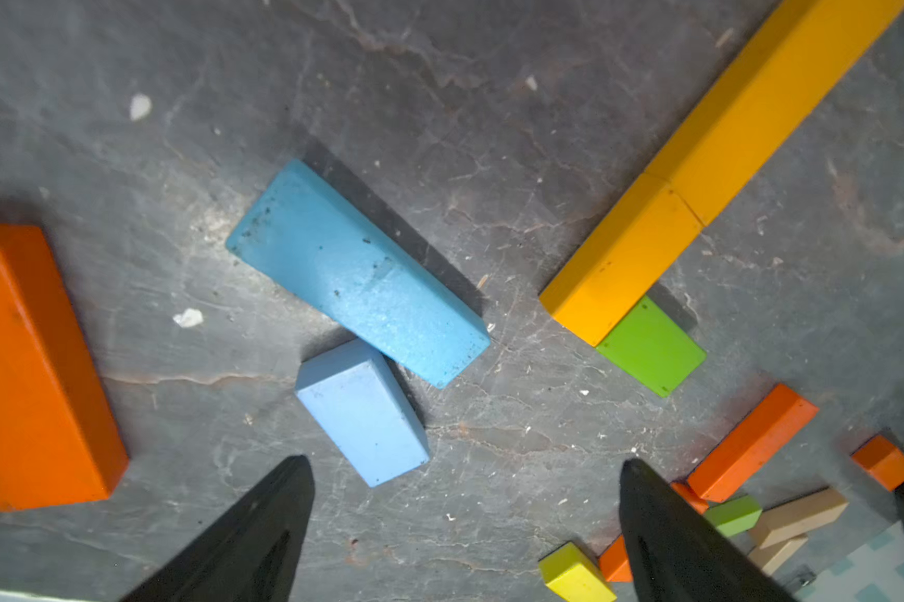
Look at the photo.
camera to the light blue block near [303, 236] distance pls
Answer: approximately 99 mm
How far do you have to raise or lower the gripper, in its own frame, to point straight at the long yellow bar near [834, 15]?
Answer: 108 mm up
What's the lateral misalignment of the light blue block near [303, 236] relative to the jaws?
Answer: 45 mm left
displacement to the short yellow block near [570, 574], fingertip origin, gripper axes
Answer: 74 mm right, 188 mm down, 65 mm forward
What lateral correction lines the TCP up with the orange block near [782, 414]?
Answer: 200 mm right
To point directly at the light blue block near [303, 236], which way does the arm need to shift in the wrist camera view, upward or downward?
Answer: up
From the wrist camera view, is the long yellow bar near [834, 15] on the gripper's left side? Yes or no?
Answer: no
